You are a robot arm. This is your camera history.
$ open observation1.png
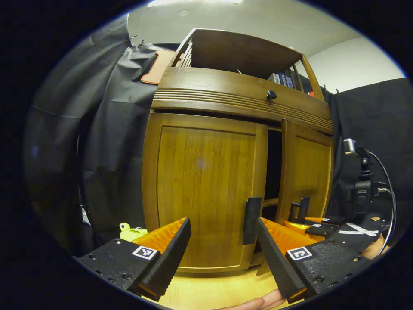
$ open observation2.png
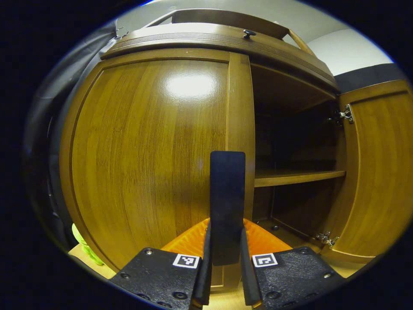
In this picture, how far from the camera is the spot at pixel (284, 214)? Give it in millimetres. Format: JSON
{"estimate_mm": 446}
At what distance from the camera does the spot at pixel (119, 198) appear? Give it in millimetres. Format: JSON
{"estimate_mm": 127}
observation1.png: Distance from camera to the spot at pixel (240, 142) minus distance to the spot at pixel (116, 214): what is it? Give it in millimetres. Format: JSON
{"estimate_mm": -232}
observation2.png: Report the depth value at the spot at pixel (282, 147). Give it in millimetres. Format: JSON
{"estimate_mm": 485}
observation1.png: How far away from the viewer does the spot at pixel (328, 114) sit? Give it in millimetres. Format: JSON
{"estimate_mm": 324}
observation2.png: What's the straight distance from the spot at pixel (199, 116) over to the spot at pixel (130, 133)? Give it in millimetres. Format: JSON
{"estimate_mm": 81}
